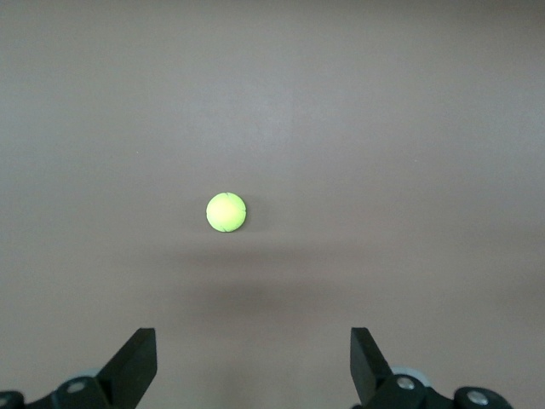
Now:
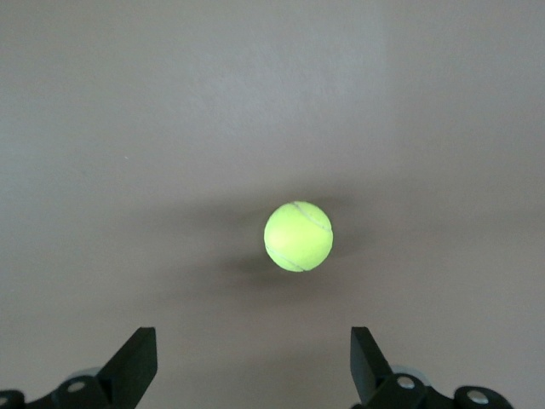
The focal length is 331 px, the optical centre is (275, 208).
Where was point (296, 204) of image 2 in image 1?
[227, 193]
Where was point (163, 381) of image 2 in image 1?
[133, 296]
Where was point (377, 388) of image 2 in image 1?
on the gripper
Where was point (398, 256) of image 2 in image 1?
[286, 236]
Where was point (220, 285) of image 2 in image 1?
[178, 238]
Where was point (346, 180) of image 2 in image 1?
[260, 186]
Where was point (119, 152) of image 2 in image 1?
[133, 151]
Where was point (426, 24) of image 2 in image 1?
[313, 108]
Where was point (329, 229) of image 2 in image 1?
[244, 210]
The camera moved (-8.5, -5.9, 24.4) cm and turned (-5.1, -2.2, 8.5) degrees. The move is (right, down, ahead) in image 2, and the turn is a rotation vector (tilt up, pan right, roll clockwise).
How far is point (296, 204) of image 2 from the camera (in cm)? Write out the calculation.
In image 1: (227, 193)
Lens distortion: small
Corrected for the turn = (227, 193) rotated by (5.1, 2.2, -8.5) degrees = (236, 170)
Shift in x = 236 − 296 = -60 px
Pixels from centre = 236 − 275 = -39 px
Depth = (focal length × move right − pixels from centre × move ahead) / shift = (331 × (-8.5) − (-39) × 24.4) / (-60) = (-2813.5 − (-951.6)) / (-60) = -1861.9 / (-60) = 31.0 cm
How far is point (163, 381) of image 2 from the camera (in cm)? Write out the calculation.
In image 1: (133, 296)
Lens distortion: small
Corrected for the turn = (133, 296) rotated by (5.1, 2.2, -8.5) degrees = (162, 282)
Shift in y = 282 − 381 = -99 px
Pixels from centre = 282 − 208 = 74 px
Depth = (focal length × move down − pixels from centre × move ahead) / shift = (331 × (-5.9) − 74 × 24.4) / (-99) = (-1952.9 − 1805.6) / (-99) = -3758.5 / (-99) = 38.0 cm
